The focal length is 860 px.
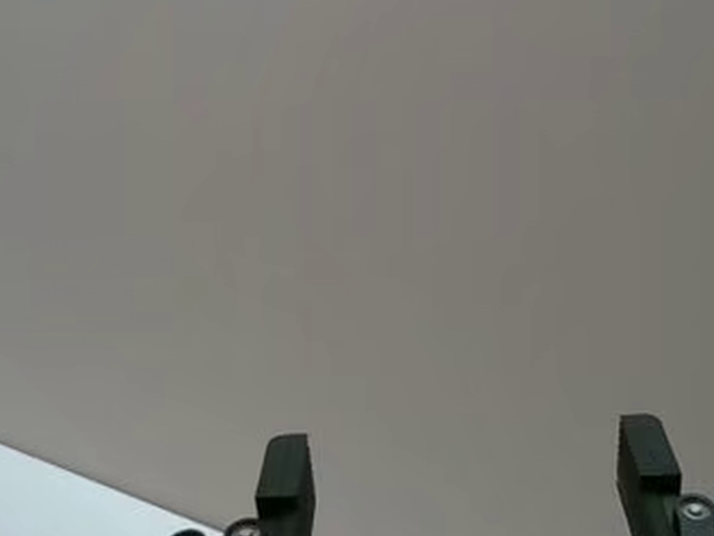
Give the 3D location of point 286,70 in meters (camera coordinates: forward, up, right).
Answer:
(0.455, 0.106, -0.037)

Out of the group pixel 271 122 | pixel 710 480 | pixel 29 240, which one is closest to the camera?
pixel 710 480

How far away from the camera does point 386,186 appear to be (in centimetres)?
43.4

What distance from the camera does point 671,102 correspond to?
1.122 ft

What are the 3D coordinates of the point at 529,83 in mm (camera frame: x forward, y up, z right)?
(378, 84, 78)

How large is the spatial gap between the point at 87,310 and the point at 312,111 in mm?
219

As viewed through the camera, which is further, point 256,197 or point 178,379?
point 178,379

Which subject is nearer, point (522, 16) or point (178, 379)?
point (522, 16)

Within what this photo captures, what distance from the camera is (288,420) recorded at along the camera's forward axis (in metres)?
0.499

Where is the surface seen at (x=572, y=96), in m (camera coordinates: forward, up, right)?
(0.367, 0.077, 0.096)

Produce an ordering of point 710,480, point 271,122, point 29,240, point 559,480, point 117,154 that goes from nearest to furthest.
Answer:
point 710,480, point 559,480, point 271,122, point 117,154, point 29,240

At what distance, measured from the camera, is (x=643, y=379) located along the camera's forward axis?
1.220ft

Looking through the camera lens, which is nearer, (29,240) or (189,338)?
(189,338)

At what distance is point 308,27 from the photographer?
0.442 m

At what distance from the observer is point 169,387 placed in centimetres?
54.8

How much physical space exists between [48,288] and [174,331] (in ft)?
0.350

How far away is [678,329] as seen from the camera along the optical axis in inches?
14.13

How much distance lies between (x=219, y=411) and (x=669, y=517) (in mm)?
413

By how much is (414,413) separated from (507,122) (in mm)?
161

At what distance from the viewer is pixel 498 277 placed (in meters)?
0.406

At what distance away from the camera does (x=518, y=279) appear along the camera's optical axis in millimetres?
399

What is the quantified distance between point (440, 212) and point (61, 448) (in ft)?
1.105

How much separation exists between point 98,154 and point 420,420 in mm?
259
